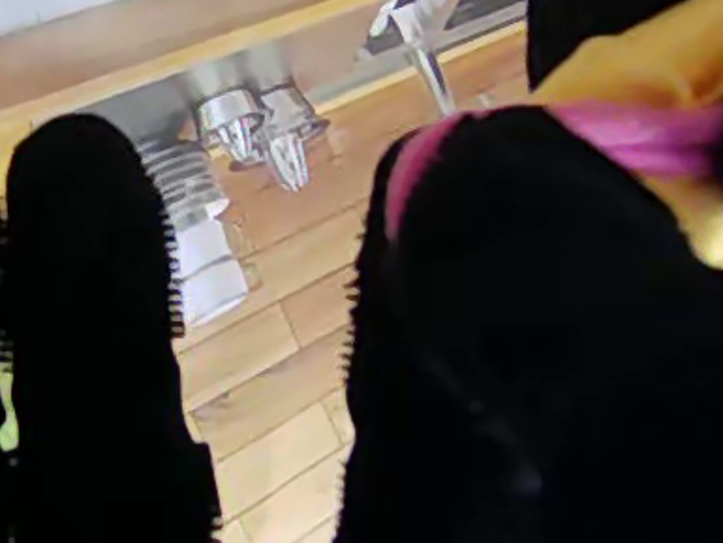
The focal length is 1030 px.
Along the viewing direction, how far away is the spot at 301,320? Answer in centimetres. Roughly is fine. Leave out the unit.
55
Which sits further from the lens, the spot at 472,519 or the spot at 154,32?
spot at 154,32
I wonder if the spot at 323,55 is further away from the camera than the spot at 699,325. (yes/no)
yes
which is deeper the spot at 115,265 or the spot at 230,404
spot at 230,404
